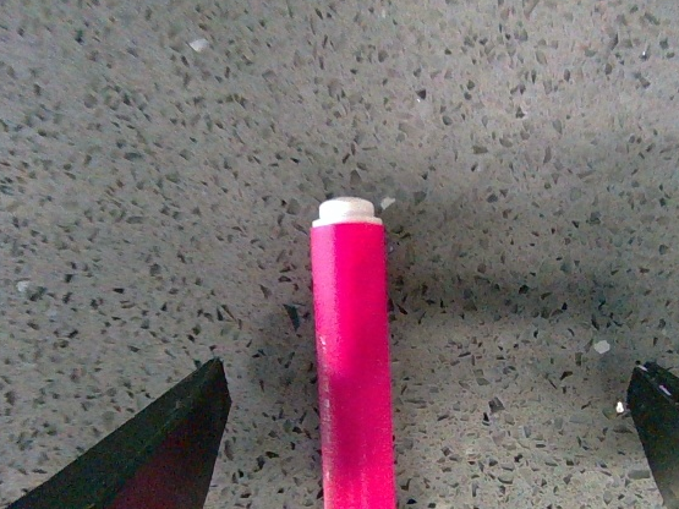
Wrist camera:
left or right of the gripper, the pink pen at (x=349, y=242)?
left
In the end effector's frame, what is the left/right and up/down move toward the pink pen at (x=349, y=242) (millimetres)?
14 millimetres to the left / 26 millimetres up
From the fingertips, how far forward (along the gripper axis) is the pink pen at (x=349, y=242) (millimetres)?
about 9 millimetres
